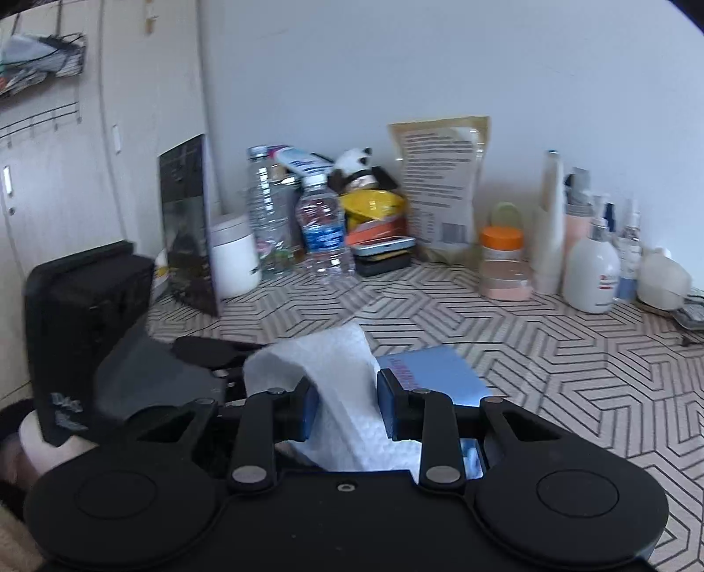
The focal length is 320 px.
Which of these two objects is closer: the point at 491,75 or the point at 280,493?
the point at 280,493

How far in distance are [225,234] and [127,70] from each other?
0.834m

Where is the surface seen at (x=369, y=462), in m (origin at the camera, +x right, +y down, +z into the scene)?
(0.010, 0.062, 0.120)

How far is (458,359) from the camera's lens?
0.631ft

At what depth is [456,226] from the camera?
0.445 meters

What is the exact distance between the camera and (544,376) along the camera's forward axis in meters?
0.247

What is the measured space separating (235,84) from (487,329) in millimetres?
967

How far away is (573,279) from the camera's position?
32.5 cm

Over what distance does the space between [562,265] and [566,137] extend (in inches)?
9.01

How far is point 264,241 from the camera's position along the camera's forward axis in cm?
51.3

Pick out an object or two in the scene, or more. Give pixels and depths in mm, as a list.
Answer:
- folded white paper towel [335, 379]: 130 mm
- container [436, 379]: 178 mm

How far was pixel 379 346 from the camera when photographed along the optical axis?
328mm

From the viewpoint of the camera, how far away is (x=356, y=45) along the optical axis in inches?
20.78

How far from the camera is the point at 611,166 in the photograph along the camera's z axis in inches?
13.58

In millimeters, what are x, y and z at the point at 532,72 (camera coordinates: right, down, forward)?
(301, -377, 360)

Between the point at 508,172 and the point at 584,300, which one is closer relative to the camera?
the point at 584,300

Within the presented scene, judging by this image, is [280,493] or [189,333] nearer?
[280,493]

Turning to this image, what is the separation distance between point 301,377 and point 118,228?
0.983 metres
